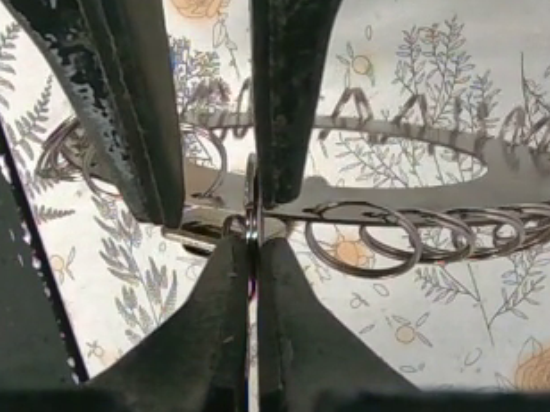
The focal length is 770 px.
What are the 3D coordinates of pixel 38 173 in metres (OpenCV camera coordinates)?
(-0.118, -0.016, 0.382)

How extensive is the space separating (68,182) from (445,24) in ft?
0.641

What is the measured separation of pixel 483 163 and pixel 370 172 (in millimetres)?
50

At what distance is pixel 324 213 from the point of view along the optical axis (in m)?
0.156

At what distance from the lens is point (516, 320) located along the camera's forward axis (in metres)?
0.370

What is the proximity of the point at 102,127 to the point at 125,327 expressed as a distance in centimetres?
31.3

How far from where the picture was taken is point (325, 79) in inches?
13.68

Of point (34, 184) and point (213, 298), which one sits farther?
point (34, 184)

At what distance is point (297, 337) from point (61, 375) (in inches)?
13.73

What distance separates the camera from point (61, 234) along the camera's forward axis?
391mm

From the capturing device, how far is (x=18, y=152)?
381mm

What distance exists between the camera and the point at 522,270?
0.361 meters

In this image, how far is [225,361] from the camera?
0.287 ft

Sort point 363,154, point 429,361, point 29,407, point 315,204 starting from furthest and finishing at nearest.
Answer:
point 429,361, point 363,154, point 315,204, point 29,407

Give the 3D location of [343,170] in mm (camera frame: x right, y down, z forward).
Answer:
(32, -17, 359)

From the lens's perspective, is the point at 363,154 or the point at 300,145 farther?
the point at 363,154

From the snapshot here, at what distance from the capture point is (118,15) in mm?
92

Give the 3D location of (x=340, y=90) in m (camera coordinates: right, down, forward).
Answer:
(0.029, -0.053, 0.348)

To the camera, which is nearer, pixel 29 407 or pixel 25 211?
pixel 29 407

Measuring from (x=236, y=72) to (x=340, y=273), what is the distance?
0.108 metres

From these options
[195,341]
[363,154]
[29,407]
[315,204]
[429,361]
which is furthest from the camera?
[429,361]

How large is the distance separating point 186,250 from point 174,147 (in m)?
0.255

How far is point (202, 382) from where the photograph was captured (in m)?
0.080
